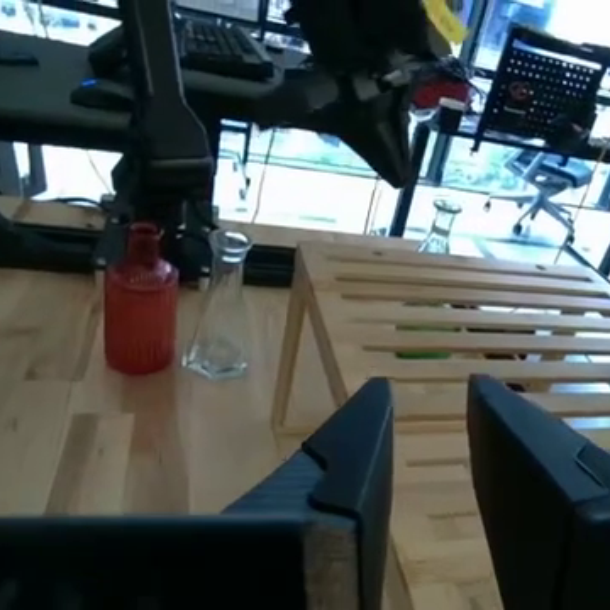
Question: Figure out the length of the red vase at <139, 278>. Measure in millimetres. A rough figure will do. Tell me briefly.
Answer: Best guess, 129 millimeters.

Question: Estimate how far from the lens the red vase at <139, 278> is. Measure in millimetres. A rough figure will do. Tell me briefly.
Answer: The red vase at <139, 278> sits about 449 millimeters away.

